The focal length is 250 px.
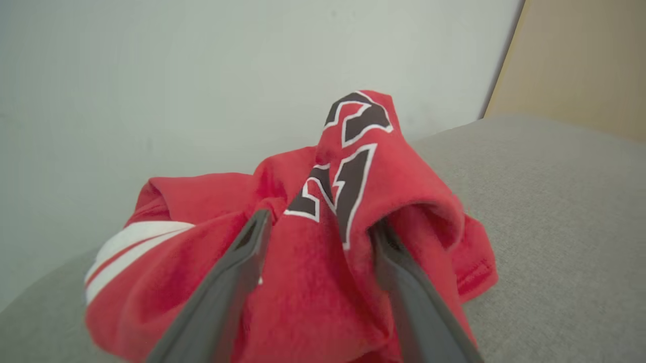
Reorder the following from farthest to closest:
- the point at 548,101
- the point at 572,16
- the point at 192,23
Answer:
1. the point at 548,101
2. the point at 572,16
3. the point at 192,23

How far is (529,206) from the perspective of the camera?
23.8cm

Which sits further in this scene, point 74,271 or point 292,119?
point 292,119

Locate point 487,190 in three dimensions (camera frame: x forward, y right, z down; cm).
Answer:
(26.6, 18.2, -1.2)

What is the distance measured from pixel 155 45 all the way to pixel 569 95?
1.085 meters

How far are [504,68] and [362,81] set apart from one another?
63.5cm

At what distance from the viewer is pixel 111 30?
305 millimetres

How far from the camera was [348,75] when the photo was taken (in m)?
0.533

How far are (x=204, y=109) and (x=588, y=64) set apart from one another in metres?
1.042

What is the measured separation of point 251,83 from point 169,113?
5.67 inches

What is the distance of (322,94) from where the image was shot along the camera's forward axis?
0.521 meters

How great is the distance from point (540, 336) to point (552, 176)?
24.9 centimetres

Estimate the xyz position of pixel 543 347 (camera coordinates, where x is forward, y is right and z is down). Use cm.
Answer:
(12.9, 12.4, 8.2)

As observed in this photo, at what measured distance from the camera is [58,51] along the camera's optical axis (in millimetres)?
286

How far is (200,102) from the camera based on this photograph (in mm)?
406

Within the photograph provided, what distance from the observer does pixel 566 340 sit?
5.17 inches

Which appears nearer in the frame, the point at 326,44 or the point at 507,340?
the point at 507,340

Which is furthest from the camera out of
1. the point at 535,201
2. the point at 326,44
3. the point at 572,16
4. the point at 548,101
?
the point at 548,101

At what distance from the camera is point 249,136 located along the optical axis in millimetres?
480

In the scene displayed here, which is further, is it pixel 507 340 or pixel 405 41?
pixel 405 41

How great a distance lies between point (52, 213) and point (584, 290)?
24.99 inches

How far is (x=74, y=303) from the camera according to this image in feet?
0.568

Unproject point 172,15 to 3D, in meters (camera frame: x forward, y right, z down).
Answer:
(0.332, -0.210, -0.261)
